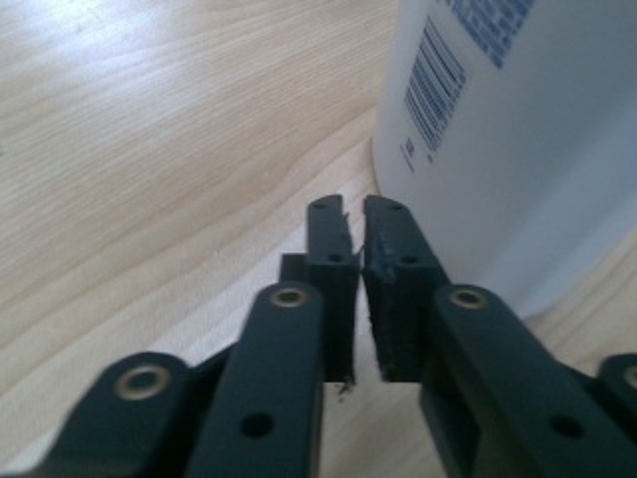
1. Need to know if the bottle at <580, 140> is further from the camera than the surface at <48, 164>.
No.
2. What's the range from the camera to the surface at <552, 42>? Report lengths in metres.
The camera is separated from the surface at <552, 42> by 0.079 m.
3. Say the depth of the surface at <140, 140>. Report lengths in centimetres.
Seen from the camera, the surface at <140, 140> lies at a depth of 18.1 cm.
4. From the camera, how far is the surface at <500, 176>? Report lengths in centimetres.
The camera sees the surface at <500, 176> at a depth of 10.3 cm.
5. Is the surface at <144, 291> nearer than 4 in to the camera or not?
No.
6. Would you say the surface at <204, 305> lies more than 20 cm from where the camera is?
No.
